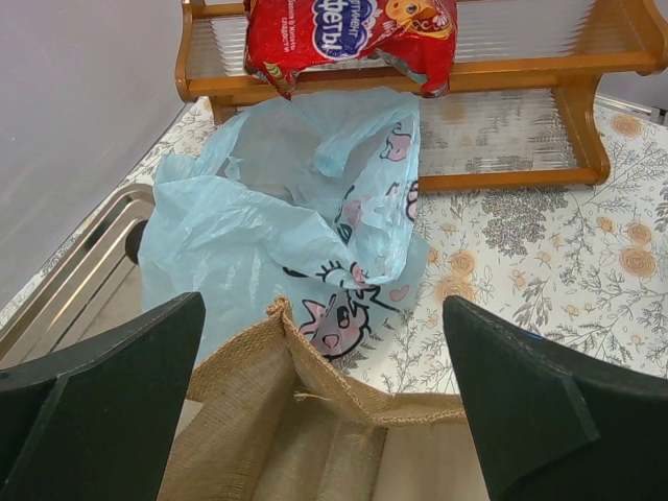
Comparing the spot at column 563, row 325 with the light blue plastic bag seen at column 282, row 210, the nearer to the camera is the light blue plastic bag seen at column 282, row 210.
The red snack packet seen at column 343, row 31 is at a depth of 350 mm.
Of the spot at column 558, row 243 and the spot at column 400, row 171, the one nearer the lens is the spot at column 400, row 171.
For the spot at column 576, row 262 versus the spot at column 565, row 419, the deeper object is the spot at column 576, row 262.
